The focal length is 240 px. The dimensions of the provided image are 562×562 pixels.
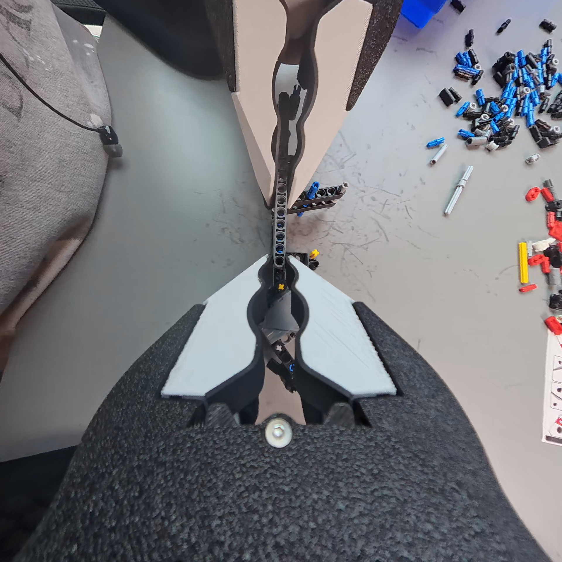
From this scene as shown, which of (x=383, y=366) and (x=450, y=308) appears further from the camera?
(x=450, y=308)

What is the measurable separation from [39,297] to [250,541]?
0.232m

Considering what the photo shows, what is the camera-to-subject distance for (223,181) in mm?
207

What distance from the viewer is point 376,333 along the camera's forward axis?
8.2 cm

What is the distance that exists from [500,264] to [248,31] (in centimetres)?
27.5

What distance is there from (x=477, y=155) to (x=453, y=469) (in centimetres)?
30.0

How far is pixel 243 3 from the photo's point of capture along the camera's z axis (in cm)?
10.5

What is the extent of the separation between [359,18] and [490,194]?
0.215 m

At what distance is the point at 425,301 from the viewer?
21.6cm

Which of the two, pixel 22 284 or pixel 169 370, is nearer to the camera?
pixel 169 370

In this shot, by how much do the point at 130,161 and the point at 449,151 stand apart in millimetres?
299

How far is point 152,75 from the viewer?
0.210 metres

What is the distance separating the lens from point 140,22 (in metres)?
0.200

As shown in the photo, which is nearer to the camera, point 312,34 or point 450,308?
point 312,34

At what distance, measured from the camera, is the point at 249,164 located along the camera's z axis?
0.694 feet

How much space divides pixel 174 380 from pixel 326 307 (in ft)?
0.190

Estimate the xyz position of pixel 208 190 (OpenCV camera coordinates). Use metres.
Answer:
(-0.063, -0.079, 0.205)

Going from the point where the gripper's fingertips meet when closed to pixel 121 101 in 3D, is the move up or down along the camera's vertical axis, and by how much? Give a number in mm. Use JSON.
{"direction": "up", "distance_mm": 141}

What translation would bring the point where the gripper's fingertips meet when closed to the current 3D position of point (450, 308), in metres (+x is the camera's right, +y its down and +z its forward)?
(0.156, 0.040, 0.065)

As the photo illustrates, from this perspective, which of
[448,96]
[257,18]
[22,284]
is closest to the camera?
[257,18]

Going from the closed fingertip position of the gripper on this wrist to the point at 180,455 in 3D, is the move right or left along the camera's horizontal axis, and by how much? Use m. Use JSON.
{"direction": "left", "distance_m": 0.020}

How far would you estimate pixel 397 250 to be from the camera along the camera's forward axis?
0.716 ft

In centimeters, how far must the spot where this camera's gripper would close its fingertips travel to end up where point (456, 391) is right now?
20.0

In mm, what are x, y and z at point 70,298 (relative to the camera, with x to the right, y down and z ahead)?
(-163, 13, 183)

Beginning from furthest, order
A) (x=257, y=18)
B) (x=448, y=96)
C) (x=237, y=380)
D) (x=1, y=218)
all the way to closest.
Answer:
(x=448, y=96), (x=1, y=218), (x=257, y=18), (x=237, y=380)

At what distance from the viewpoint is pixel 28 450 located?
0.169 metres

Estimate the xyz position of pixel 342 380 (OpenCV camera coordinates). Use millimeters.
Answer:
(17, 28, 67)
